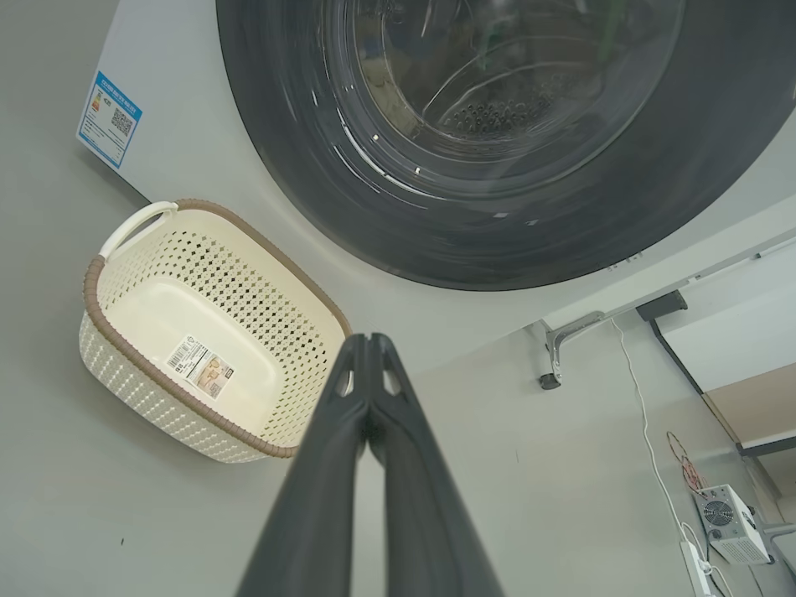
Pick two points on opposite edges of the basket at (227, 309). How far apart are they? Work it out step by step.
Real size ≈ 24.0 cm
Edges: (147, 419), (273, 247)
Size in pixels = √((273 - 147)² + (419 - 247)²) = 213 px
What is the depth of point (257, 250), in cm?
52.3
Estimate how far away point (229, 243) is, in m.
0.523
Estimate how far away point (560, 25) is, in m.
0.347
